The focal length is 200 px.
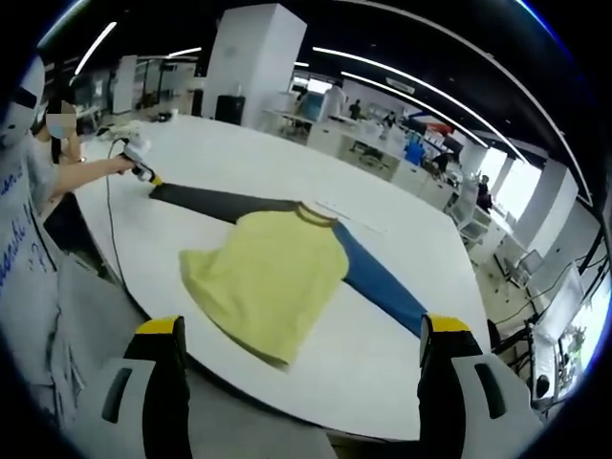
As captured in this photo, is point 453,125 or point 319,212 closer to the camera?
point 319,212

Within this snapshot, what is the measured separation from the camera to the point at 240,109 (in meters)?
2.38

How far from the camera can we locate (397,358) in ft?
1.01

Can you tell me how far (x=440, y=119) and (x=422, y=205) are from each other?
17.739 ft

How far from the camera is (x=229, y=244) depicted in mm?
433

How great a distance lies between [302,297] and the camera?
0.38 m

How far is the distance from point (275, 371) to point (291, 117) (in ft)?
8.93

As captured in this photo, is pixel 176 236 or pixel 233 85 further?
pixel 233 85

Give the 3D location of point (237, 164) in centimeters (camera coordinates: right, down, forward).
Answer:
(-26.2, -26.7, 76.5)

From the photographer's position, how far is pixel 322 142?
2386 millimetres

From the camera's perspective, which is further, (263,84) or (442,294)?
(263,84)

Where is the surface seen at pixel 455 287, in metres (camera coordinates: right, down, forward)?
(0.517, 0.192, 0.518)

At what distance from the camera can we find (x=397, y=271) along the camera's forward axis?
0.51 meters

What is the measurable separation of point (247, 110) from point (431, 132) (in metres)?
4.67

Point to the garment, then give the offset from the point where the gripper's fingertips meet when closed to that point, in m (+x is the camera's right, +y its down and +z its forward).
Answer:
(273, 273), offset (-0.071, 0.032, 0.279)

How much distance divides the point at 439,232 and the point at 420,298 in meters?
0.51

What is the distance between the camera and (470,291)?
521mm

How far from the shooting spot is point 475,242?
174.3 cm
